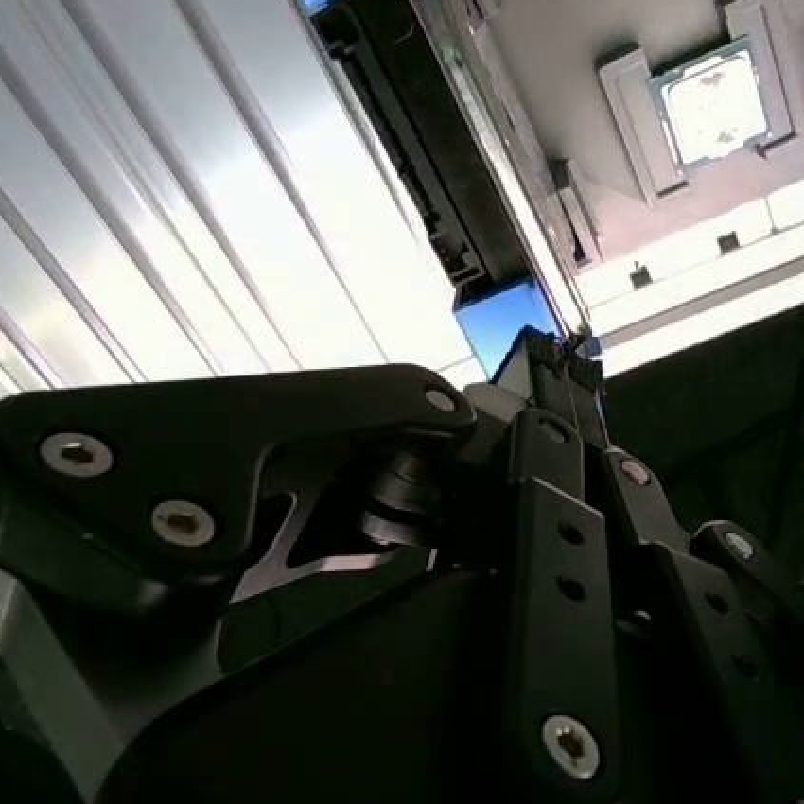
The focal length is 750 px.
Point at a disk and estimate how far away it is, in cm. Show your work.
Pixel: (506, 328)
Edge pixels: (470, 342), (547, 301)
Size in pixels = √((547 − 470)² + (342 − 301)²) = 87 px
Physical size ≈ 2.0 cm
Distance from the camera = focal length × physical size ÷ size in pixels = 750 × 2.0 ÷ 87 = 17.2 cm
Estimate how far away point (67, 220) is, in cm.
32.1
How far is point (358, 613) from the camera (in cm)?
7.9
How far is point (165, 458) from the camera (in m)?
0.08
